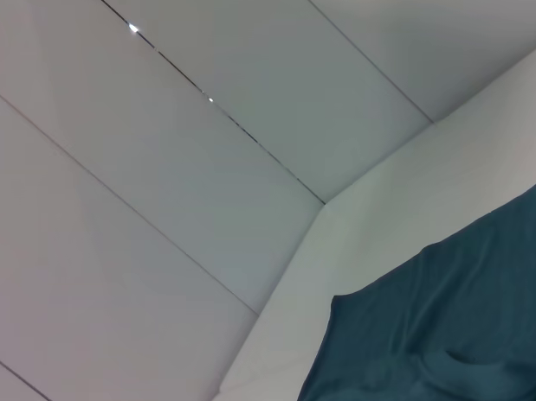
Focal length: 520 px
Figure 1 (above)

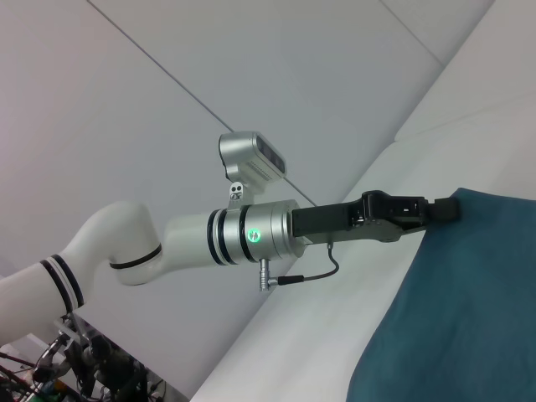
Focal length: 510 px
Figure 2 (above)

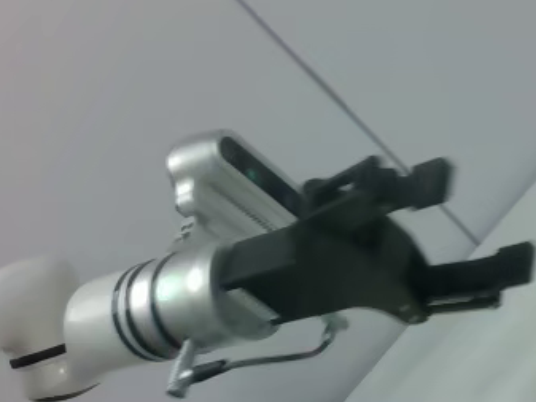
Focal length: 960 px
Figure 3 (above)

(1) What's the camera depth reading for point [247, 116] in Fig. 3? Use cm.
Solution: Point [247, 116] in Fig. 3 sits about 89.7 cm away.
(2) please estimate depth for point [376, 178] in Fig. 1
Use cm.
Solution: It's 120.4 cm away.
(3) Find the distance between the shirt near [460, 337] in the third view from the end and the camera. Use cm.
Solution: About 50.0 cm.
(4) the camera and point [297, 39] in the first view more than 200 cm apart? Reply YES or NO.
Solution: NO.
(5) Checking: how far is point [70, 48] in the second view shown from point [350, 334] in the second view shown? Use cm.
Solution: roughly 64.5 cm
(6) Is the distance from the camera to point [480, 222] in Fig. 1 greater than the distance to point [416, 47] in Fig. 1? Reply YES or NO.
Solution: NO.
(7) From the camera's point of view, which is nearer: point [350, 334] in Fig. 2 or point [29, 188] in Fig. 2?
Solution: Should be point [350, 334] in Fig. 2.
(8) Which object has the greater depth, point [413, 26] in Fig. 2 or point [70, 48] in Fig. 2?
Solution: Point [413, 26] in Fig. 2, it's more distant.
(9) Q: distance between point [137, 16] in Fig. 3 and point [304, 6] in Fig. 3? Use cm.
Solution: About 15.1 cm.
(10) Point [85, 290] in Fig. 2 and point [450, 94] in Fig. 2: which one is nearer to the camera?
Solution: Point [85, 290] in Fig. 2, I think.
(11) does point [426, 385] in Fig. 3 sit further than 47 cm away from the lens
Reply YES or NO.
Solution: YES.
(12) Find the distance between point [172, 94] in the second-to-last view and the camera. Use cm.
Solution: 89.1 cm.
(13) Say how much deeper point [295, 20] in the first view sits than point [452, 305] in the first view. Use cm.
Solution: Close to 55.3 cm.
